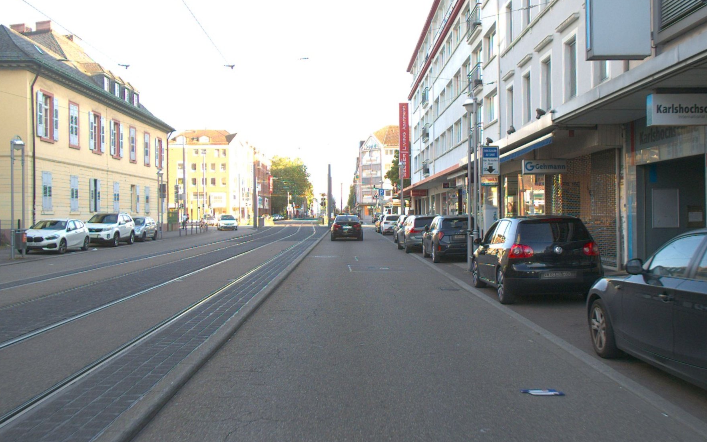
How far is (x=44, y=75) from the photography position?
114 ft

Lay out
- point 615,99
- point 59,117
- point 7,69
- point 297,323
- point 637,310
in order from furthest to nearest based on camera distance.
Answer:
point 59,117 > point 7,69 > point 615,99 > point 297,323 > point 637,310

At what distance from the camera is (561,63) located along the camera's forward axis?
2012cm

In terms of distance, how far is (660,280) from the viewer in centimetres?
586

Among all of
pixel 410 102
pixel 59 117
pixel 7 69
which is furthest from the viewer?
pixel 410 102

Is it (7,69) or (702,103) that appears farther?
(7,69)

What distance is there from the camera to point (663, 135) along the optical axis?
13.5 m

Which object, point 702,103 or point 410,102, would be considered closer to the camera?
point 702,103

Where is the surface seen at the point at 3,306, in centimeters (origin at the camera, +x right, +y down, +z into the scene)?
(-581, 135, 1085)

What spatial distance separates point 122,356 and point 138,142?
154 ft

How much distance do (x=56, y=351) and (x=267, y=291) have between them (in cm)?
536

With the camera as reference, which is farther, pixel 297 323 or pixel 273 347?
pixel 297 323

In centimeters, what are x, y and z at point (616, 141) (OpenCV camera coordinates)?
(614, -176, 1490)

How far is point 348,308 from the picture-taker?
10633mm

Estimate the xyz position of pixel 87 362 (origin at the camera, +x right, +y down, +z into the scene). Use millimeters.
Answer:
(-2665, 1355, 6549)

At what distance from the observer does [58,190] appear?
120 feet

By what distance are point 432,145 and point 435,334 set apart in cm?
4499

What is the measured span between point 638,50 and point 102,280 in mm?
12839

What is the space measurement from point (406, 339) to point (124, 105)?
4260 centimetres

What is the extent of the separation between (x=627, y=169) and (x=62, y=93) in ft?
107

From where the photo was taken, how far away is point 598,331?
7210mm

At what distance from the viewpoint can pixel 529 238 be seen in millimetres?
10579

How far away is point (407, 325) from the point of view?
9090mm
